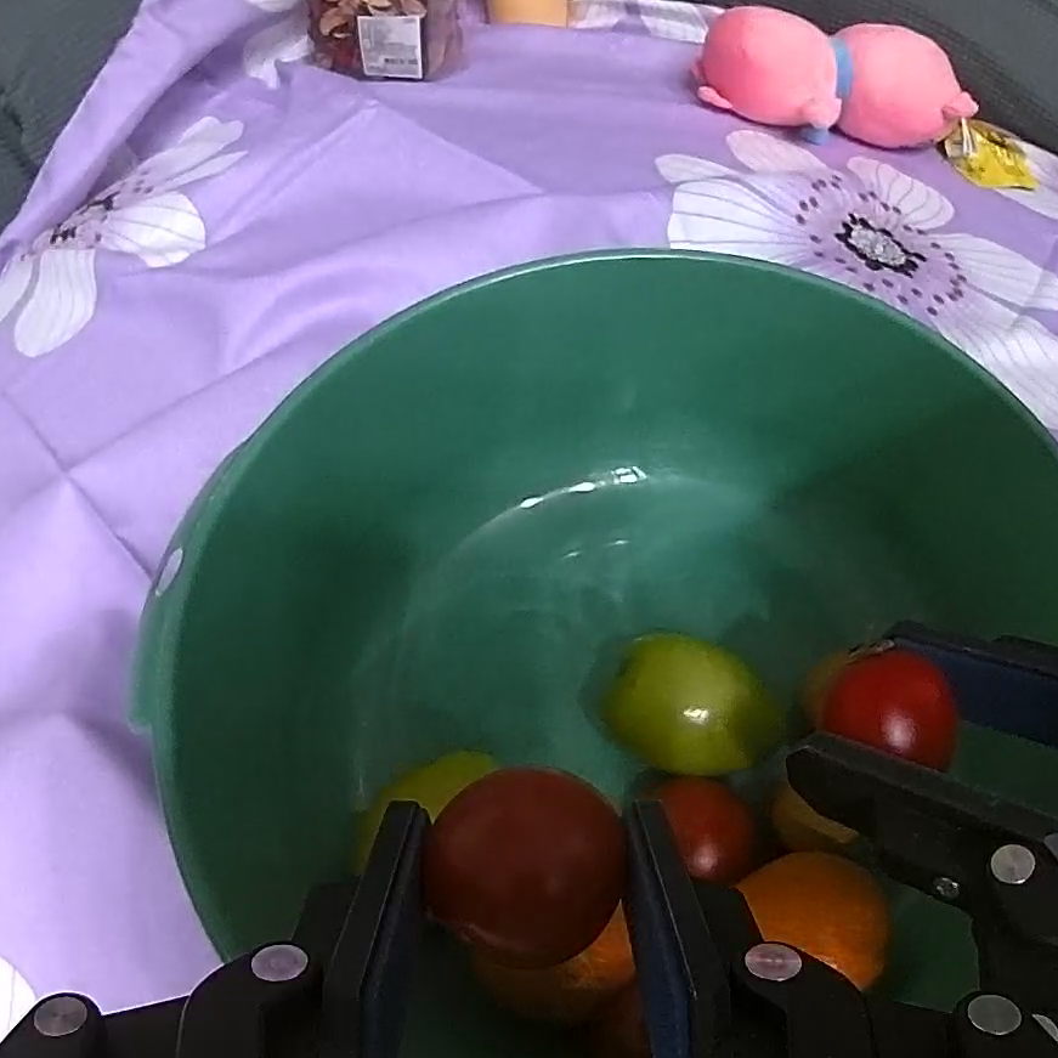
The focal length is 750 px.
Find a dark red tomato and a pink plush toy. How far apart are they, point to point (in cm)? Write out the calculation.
Dark red tomato: pixel (524, 850), depth ≈ 10.2 cm
Pink plush toy: pixel (882, 83), depth ≈ 32.7 cm
Gap in the image plane ≈ 41.8 cm
Depth gap = 32.7 − 10.2 = 22.5 cm
Straight-line distance = √(gap in the image plane² + depth gap²) = √(41.8² + 22.5²) = 47.5 cm
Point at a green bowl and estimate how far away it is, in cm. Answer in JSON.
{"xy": [558, 462], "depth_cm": 21.1}
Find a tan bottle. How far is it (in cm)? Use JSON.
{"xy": [537, 1], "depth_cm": 44.2}
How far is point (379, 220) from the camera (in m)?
0.29
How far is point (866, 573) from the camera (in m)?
0.20
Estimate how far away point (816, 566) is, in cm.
20.8
